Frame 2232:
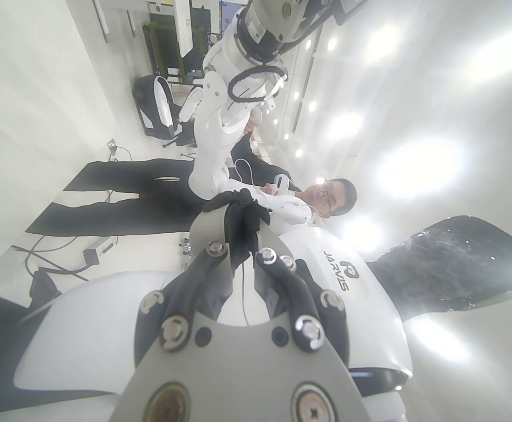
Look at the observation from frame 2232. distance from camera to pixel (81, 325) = 29.9 centimetres.
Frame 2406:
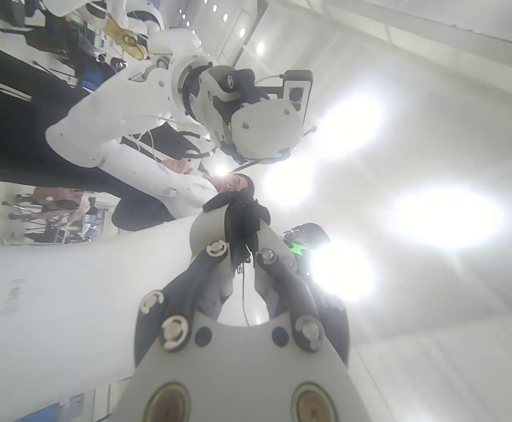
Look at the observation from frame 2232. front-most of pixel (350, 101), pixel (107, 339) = Pixel (107, 339).
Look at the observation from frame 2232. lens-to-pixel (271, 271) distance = 8.4 centimetres.
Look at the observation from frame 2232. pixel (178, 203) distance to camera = 80.9 centimetres.
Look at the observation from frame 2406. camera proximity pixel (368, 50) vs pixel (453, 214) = Pixel (453, 214).
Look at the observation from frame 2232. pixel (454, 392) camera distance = 218.2 centimetres.
